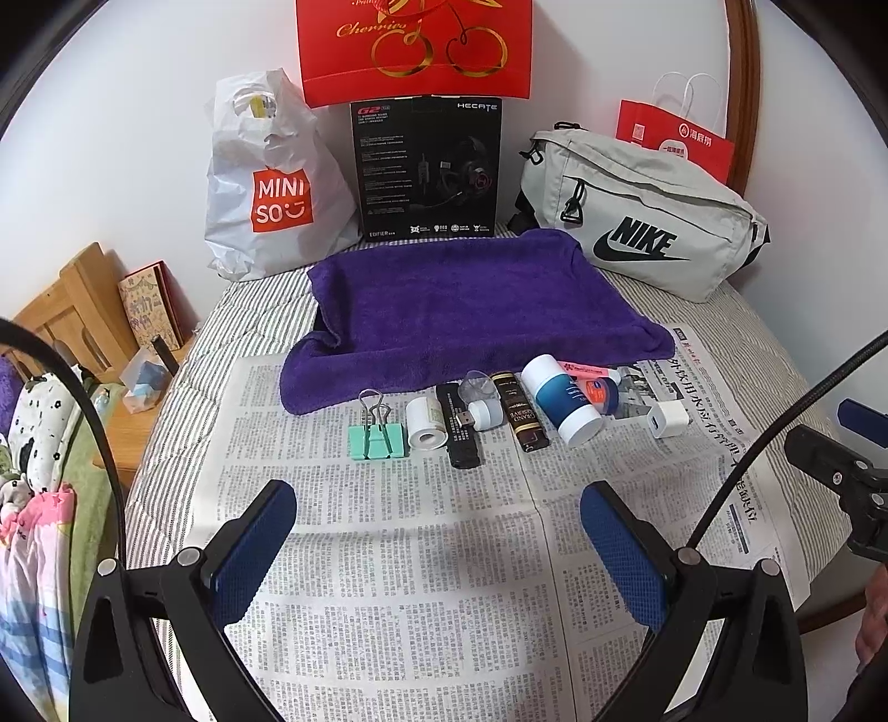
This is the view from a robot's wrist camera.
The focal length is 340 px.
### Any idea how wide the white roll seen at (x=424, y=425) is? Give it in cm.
2.8

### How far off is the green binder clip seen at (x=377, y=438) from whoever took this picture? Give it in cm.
25.3

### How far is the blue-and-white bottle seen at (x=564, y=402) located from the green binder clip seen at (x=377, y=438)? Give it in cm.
14.5

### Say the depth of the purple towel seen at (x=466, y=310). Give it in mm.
370

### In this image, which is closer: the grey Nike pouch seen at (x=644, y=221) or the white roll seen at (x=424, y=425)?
white roll

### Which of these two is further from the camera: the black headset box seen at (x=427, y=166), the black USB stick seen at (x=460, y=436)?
black headset box

